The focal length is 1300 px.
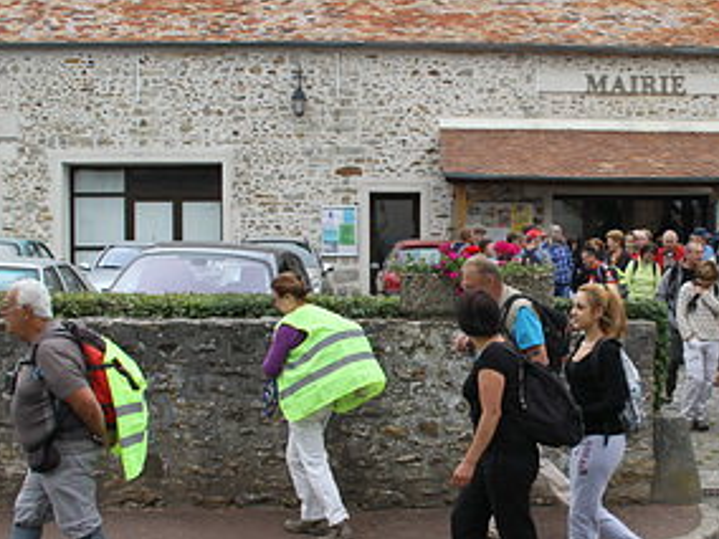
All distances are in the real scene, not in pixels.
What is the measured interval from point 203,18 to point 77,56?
7.51 feet

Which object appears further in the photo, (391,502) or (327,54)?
(327,54)

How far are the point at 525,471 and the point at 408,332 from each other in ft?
8.33

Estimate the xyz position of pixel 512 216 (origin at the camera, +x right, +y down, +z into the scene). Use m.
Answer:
(2.79, -0.97, 23.60)

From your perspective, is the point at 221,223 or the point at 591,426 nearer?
the point at 591,426

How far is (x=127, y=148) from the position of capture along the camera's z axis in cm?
2391

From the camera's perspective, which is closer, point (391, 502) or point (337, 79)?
point (391, 502)

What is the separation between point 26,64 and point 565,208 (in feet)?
32.4

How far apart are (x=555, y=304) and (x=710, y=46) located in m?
15.2

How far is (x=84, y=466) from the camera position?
672 centimetres

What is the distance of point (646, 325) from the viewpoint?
346 inches

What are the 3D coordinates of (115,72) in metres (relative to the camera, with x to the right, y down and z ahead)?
(-4.26, -3.47, 23.69)

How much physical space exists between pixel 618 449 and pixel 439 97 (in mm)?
17406

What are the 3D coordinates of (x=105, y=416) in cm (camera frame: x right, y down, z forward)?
(-127, 74, 668)

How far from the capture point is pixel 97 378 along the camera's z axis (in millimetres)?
6706

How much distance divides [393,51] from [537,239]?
9.96m

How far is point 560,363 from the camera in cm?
741

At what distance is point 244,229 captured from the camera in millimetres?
23828

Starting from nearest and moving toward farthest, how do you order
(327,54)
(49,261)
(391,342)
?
(391,342) < (49,261) < (327,54)

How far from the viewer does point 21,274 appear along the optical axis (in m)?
12.7

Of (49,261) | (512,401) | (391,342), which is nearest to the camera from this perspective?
(512,401)

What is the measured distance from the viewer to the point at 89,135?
23.9 meters

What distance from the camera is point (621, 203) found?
23.8 m
